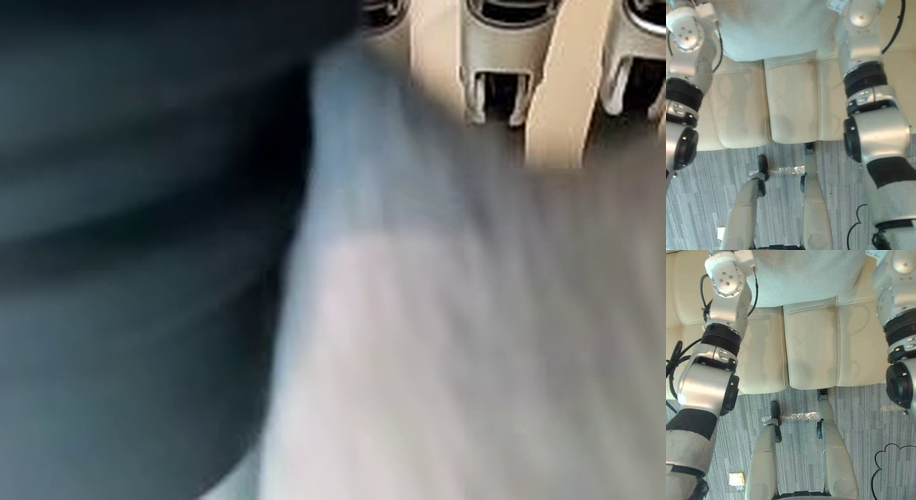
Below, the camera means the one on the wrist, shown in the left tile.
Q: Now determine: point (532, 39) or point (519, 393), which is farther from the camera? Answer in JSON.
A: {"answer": "point (532, 39)"}
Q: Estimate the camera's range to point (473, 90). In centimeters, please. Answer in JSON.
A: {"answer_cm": 14.1}
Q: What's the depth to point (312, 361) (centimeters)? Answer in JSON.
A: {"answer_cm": 6.6}
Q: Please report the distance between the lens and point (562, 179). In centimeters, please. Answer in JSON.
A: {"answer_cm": 7.1}
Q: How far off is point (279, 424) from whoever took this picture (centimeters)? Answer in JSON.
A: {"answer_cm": 6.7}
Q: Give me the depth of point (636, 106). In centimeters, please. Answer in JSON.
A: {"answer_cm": 13.5}
